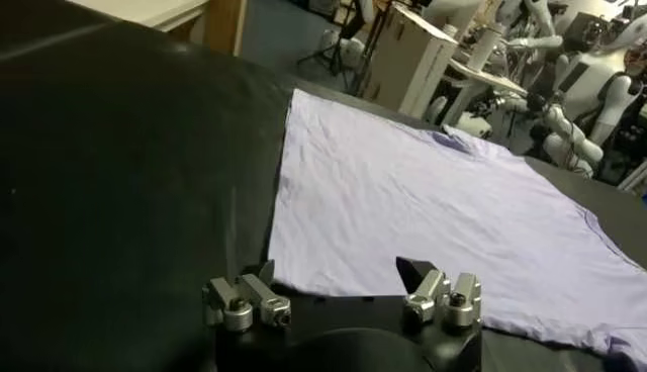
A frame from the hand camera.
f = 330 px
Tell me the distance from the viewpoint to the spot at <520, 208>. I need it in centimeters.
52.6
Tell me the distance from the viewpoint to the spot at <464, 70>. I need it in centimeters.
137.3
Tell me the distance from the viewpoint to the spot at <24, 312>. I need it in centimeters.
19.6
Tell me the distance from the viewpoint to the spot at <576, 252>. I need it in centimeters.
47.3
Tell me the distance from the viewpoint to the spot at <30, 93>. I need it in centimeters.
35.4
Tell me the distance from the viewpoint to the spot at <356, 108>. I need it in centimeters.
62.5
Give the depth of the spot at <63, 70> relative to the camera. I need it in centimeters.
40.7
Estimate the true distance between the spot at <464, 70> and the spot at <356, 108>. I need it in centimeters.
97.4
